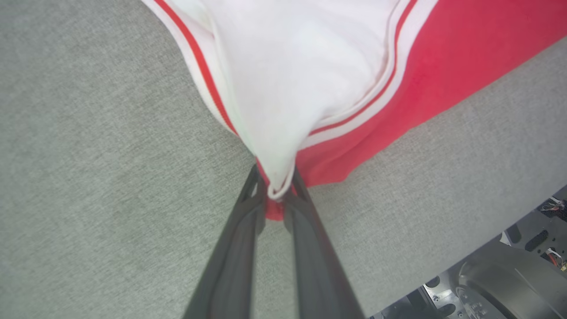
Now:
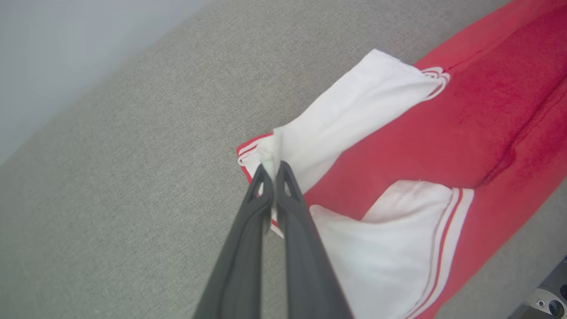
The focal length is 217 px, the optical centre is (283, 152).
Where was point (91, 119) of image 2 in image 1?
out of view
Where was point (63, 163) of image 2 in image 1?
out of view
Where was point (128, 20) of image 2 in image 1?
out of view
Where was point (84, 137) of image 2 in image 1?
out of view
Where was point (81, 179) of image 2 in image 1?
out of view
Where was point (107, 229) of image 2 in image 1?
out of view
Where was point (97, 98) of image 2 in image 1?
out of view
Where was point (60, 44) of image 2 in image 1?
out of view
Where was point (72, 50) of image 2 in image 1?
out of view
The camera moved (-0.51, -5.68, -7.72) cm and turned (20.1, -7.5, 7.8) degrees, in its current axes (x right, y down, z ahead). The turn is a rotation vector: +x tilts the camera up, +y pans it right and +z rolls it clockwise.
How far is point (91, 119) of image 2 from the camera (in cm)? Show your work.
Same point in image 1: out of view, so can't triangulate
Depth by eye ≈ 28.4 cm
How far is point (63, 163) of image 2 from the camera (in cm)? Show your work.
Same point in image 1: out of view, so can't triangulate
Depth by eye ≈ 26.8 cm
